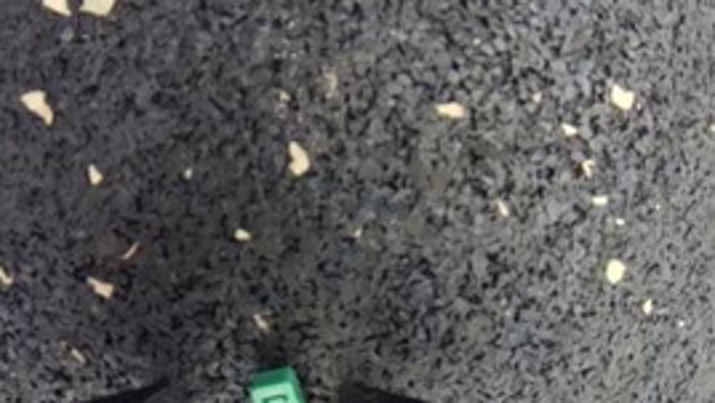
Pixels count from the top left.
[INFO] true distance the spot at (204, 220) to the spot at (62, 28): 2 inches
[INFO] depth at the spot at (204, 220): 4 inches
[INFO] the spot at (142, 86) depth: 4 inches
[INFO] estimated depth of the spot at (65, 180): 4 inches
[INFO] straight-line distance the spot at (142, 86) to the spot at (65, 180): 1 inch
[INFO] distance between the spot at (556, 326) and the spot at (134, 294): 3 inches
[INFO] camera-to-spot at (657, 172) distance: 5 inches
